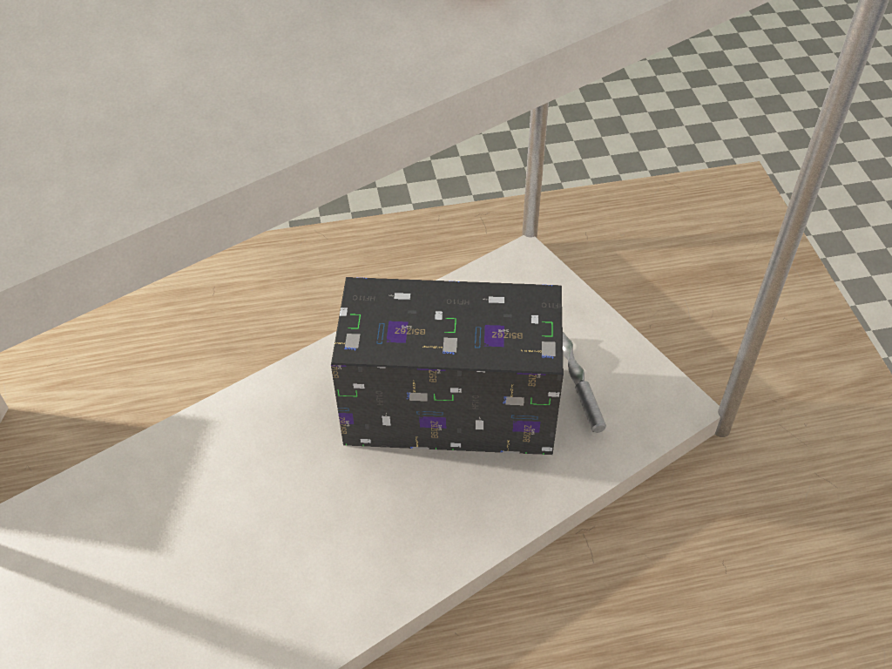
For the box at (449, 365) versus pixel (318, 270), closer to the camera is the box at (449, 365).
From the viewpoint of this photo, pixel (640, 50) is 32 cm away.
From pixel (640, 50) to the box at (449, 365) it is 23 cm.
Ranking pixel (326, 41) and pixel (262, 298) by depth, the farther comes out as pixel (262, 298).
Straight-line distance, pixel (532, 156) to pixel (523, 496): 22 cm.
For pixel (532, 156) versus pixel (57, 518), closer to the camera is pixel (57, 518).
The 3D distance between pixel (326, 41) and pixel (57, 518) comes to 36 cm.
